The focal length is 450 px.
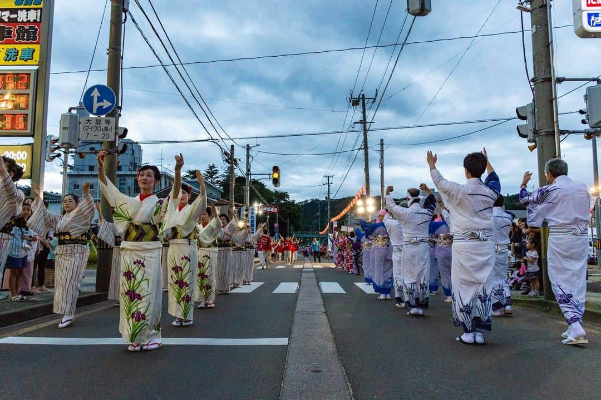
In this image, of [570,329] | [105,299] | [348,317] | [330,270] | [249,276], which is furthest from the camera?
[330,270]

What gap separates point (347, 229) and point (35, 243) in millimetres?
21272

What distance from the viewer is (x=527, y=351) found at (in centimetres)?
436

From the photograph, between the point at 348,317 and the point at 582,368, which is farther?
the point at 348,317

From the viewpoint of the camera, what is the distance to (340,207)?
7219 centimetres

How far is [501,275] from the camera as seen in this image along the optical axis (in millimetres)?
6605

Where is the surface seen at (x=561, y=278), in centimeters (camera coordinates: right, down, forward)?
(283, 85, 491)

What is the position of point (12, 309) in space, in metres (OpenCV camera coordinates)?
(-3.99, 1.52, 6.29)

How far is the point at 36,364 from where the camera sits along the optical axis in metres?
3.90

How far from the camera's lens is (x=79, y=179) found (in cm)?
5066

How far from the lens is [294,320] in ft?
20.1

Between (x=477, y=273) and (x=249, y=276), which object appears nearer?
(x=477, y=273)

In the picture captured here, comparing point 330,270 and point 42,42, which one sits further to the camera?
point 330,270

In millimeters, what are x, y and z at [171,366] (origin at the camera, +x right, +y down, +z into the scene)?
(-1081, 1397, 3807)

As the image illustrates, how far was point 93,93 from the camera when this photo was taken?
8938 mm

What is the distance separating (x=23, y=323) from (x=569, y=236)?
6886 millimetres

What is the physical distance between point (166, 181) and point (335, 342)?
46.9m

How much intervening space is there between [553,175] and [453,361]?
2696 mm

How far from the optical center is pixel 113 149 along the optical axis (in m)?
9.35

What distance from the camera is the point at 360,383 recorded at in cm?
335

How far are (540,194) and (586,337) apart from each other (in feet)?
5.33

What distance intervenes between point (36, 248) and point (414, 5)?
8.14m

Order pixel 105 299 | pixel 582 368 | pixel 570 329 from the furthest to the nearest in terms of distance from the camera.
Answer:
pixel 105 299 → pixel 570 329 → pixel 582 368
